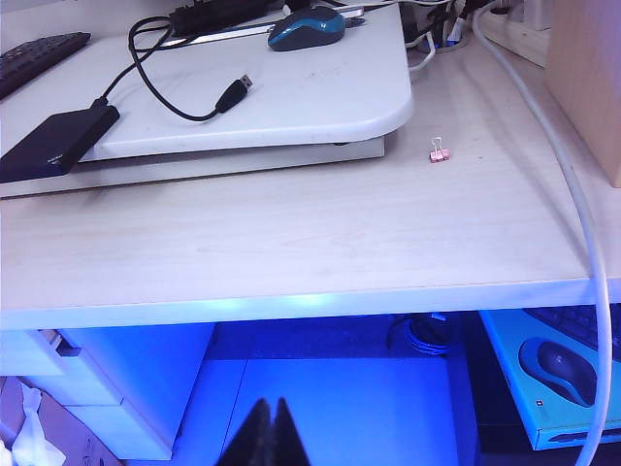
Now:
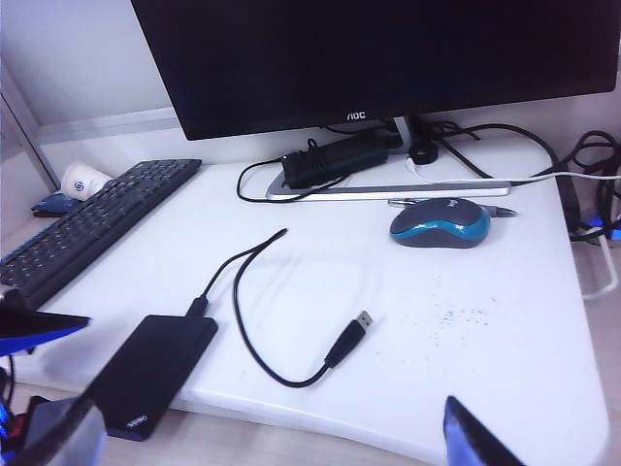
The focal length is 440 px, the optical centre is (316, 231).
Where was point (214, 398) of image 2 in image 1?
[124, 146]
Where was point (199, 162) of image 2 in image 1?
[88, 35]
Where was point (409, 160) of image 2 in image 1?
[286, 7]
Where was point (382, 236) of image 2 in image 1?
[262, 51]
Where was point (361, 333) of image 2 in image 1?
[244, 90]
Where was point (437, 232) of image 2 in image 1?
[303, 29]
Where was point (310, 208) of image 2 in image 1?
[199, 46]
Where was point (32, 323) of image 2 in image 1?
out of view
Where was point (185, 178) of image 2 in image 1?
[76, 47]
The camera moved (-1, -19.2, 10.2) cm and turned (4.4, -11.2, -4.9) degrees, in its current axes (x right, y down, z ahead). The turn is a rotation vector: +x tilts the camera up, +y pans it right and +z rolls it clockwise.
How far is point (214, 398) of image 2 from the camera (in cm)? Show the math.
In image 1: (124, 146)
Lens distortion: small
Corrected for the turn = (124, 146) rotated by (-4.4, 11.2, 4.9) degrees = (227, 173)
Parallax in y = 173 − 398 = -225 px
Pixels from centre = 173 − 231 = -58 px
Depth = (focal length × move down − pixels from centre × move ahead) ÷ parallax = (440 × (-19.2) − (-58) × 10.2) ÷ (-225) = (-8448 − (-591.6)) ÷ (-225) = -7856.4 ÷ (-225) = 34.9 cm
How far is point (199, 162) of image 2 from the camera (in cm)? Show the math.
In image 1: (88, 35)
Lens distortion: small
Corrected for the turn = (88, 35) rotated by (-4.4, 11.2, 4.9) degrees = (207, 73)
Parallax in y = 73 − 162 = -89 px
Pixels from centre = 73 − 231 = -158 px
Depth = (focal length × move down − pixels from centre × move ahead) ÷ parallax = (440 × (-19.2) − (-158) × 10.2) ÷ (-89) = (-8448 − (-1611.6)) ÷ (-89) = -6836.4 ÷ (-89) = 76.8 cm
